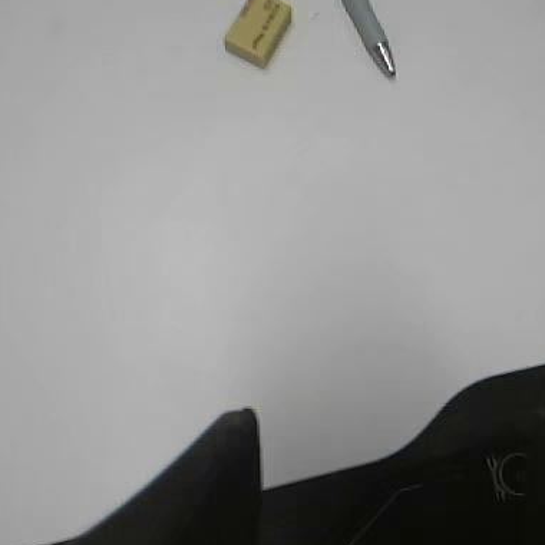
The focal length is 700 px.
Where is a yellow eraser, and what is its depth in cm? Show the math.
Position in the image: (254, 36)
Edges: (238, 16), (279, 39)
Apparent size = √((279 − 238)² + (39 − 16)²) = 47 px
True size ≈ 2.2 cm
Depth = focal length × true size ÷ apparent size = 700 × 2.2 ÷ 47 = 32.8 cm
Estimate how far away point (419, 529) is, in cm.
98.9
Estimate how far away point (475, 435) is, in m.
1.114
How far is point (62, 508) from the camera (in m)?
0.294
